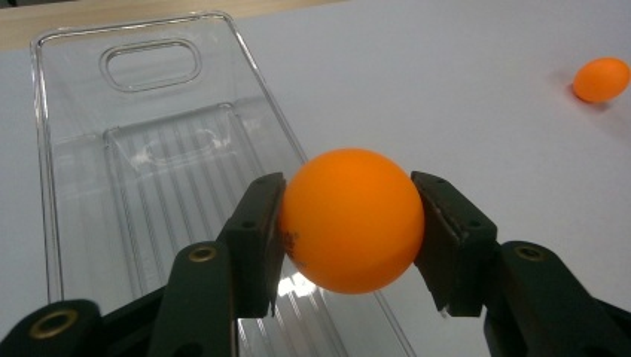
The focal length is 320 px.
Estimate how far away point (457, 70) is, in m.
0.312
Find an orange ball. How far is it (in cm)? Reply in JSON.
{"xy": [351, 219], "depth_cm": 6.5}
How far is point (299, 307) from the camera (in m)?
0.179
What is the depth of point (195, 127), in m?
0.232
